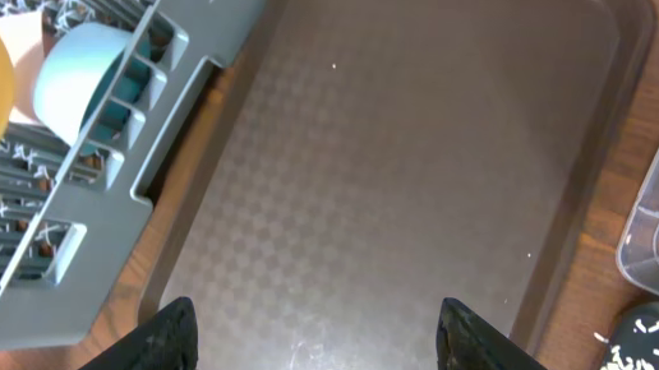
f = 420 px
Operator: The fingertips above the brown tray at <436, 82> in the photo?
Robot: No
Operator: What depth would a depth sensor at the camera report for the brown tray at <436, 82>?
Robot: 0.320 m
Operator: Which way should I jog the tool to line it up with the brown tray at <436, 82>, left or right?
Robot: Right
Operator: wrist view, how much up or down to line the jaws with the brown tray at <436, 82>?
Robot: Up 0.009 m
